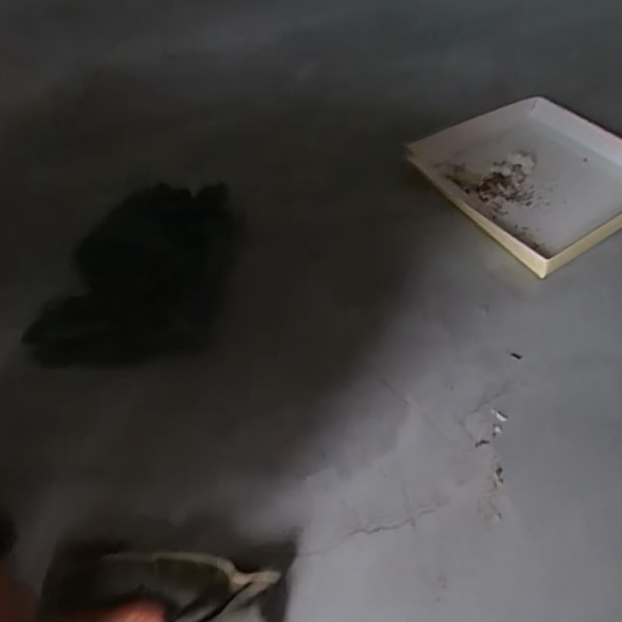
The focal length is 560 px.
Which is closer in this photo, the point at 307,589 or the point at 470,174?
the point at 307,589

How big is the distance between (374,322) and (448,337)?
79mm

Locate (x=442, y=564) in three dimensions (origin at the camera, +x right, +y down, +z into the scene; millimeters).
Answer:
(105, 202, 449)

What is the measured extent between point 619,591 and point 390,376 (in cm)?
25.1

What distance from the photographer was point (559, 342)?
57.4 cm

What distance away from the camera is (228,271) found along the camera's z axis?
61.1 centimetres

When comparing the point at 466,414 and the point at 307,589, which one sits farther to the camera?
the point at 466,414

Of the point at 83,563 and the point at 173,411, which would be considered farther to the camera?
the point at 173,411

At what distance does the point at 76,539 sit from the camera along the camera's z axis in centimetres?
45.1

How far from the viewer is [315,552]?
453mm

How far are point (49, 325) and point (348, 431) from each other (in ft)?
1.062

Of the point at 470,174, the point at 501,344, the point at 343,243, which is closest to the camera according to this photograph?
the point at 501,344

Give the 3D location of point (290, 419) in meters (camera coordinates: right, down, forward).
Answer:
(-0.019, 0.101, 0.523)

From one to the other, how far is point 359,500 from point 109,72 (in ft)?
2.885

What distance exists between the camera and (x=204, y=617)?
41.2 centimetres

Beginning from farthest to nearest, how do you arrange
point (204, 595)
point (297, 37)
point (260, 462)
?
point (297, 37) > point (260, 462) > point (204, 595)

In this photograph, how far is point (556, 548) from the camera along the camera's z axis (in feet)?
1.479

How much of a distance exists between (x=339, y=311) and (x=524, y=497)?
248mm

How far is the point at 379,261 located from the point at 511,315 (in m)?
0.155

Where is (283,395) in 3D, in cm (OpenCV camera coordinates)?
(-2.7, 8.1, 53.5)

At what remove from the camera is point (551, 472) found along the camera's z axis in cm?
48.5

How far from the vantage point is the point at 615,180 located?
2.340 feet

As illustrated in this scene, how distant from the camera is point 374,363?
0.562m
